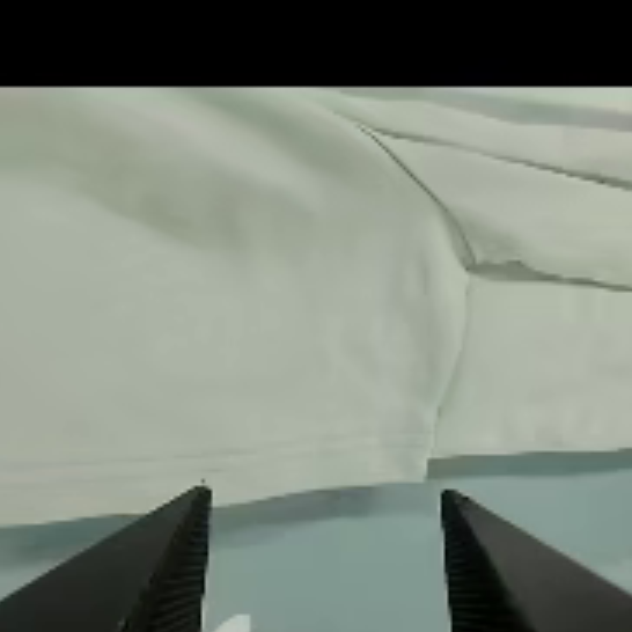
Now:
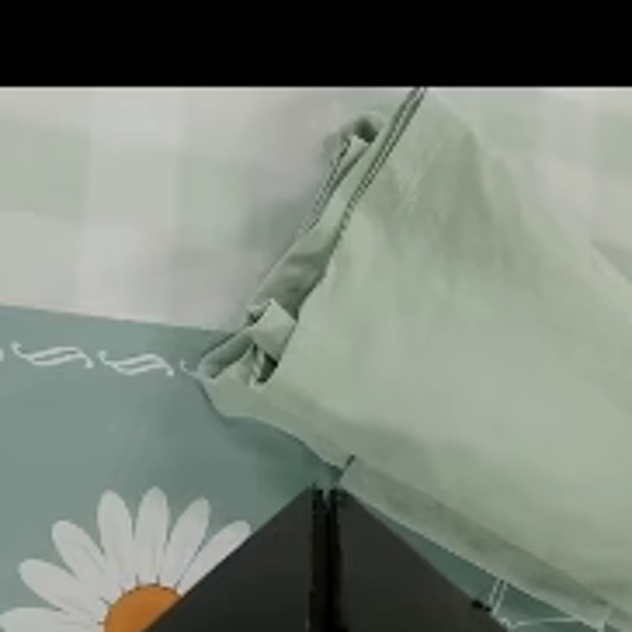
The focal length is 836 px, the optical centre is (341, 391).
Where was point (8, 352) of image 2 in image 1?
out of view
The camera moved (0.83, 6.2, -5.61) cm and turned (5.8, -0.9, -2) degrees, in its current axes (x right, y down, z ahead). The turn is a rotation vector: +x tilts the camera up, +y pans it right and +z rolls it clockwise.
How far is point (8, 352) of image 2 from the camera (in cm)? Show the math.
Same point in image 1: out of view, so can't triangulate
Estimated depth: about 34.1 cm
